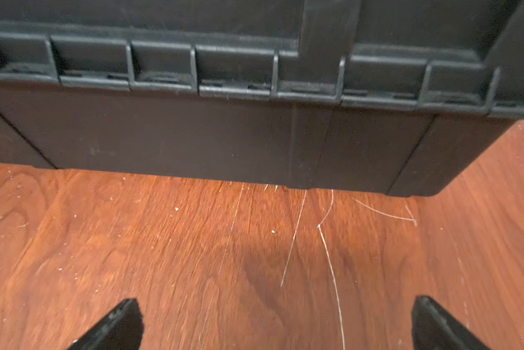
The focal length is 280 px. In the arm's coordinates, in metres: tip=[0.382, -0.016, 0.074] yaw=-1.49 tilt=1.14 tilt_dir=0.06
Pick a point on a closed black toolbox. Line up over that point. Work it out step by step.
Closed black toolbox: pixel (238, 40)
Where the gripper would land: (274, 340)
Error right in the image ≈ -0.017 m
Error up in the image ≈ 0.075 m
Image right, in the arm's axes = (cos(yaw), sin(yaw)) = (cos(-1.49), sin(-1.49)) = (0.081, -0.997)
Image up, in the arm's axes = (-sin(yaw), cos(yaw)) = (0.997, 0.081)
Move = error right × image right + error up × image up = -0.017 × (0.081, -0.997) + 0.075 × (0.997, 0.081) = (0.073, 0.023) m
Goal = tip + move = (0.382, -0.016) + (0.073, 0.023) = (0.455, 0.007) m
Length of the move = √(0.073² + 0.023²) = 0.077 m
Lined up before moving (within 0.02 m)? 0.077 ≥ 0.02, so no
